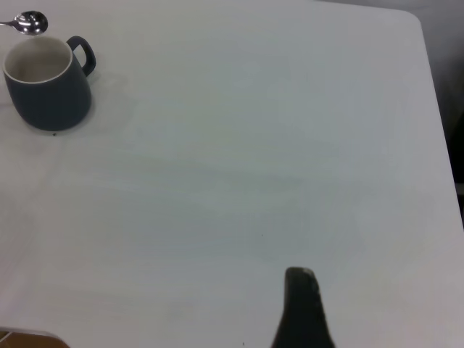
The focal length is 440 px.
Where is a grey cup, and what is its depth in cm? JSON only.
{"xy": [46, 77], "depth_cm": 55.8}
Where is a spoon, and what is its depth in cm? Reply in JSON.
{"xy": [30, 22], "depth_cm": 66.8}
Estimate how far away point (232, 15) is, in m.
0.72
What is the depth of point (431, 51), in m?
0.83
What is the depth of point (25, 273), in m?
0.49
